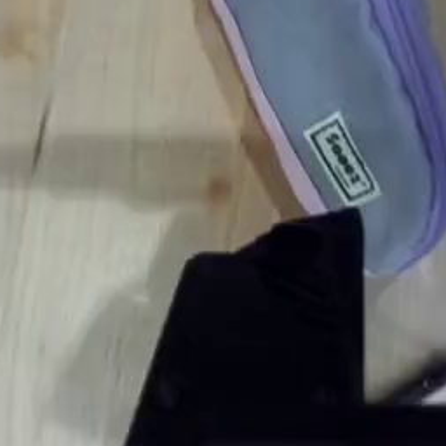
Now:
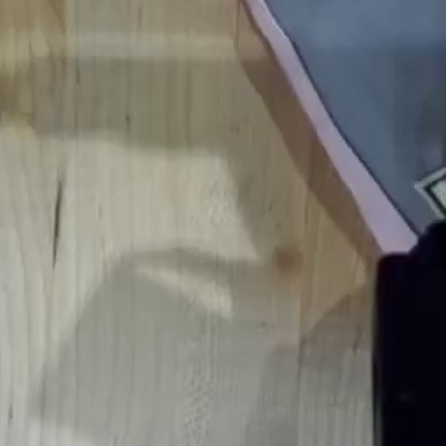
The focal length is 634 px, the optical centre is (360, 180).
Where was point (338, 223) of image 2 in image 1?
[264, 165]
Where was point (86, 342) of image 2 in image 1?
[53, 234]
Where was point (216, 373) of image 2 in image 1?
[154, 272]
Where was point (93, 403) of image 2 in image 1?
[53, 284]
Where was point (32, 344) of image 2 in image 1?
[10, 231]
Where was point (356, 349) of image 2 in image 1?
hidden
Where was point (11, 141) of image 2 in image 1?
[13, 74]
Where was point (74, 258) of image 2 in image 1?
[51, 168]
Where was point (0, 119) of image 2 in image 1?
[7, 56]
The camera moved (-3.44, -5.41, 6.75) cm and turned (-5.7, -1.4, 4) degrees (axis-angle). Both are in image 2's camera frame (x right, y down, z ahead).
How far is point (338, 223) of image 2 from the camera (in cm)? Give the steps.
In image 1: (264, 165)
Lens distortion: small
Without the rotation = (264, 165) rotated by (5.7, 1.4, -4) degrees = (276, 108)
Shift in y = 108 − 223 = -115 px
Pixels from centre = 108 − 180 = -72 px
Depth = (focal length × move down − pixels from centre × move ahead) ÷ shift = (634 × (-5.41) − (-72) × 6.75) ÷ (-115) = (-3429.94 − (-486)) ÷ (-115) = -2943.94 ÷ (-115) = 25.6 cm
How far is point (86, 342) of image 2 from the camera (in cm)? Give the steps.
In image 1: (53, 234)
Lens distortion: small
Without the rotation = (53, 234) rotated by (5.7, 1.4, -4) degrees = (76, 191)
Shift in y = 191 − 342 = -151 px
Pixels from centre = 191 − 180 = 11 px
Depth = (focal length × move down − pixels from centre × move ahead) ÷ shift = (634 × (-5.41) − 11 × 6.75) ÷ (-151) = (-3429.94 − 74.25) ÷ (-151) = -3504.19 ÷ (-151) = 23.2 cm
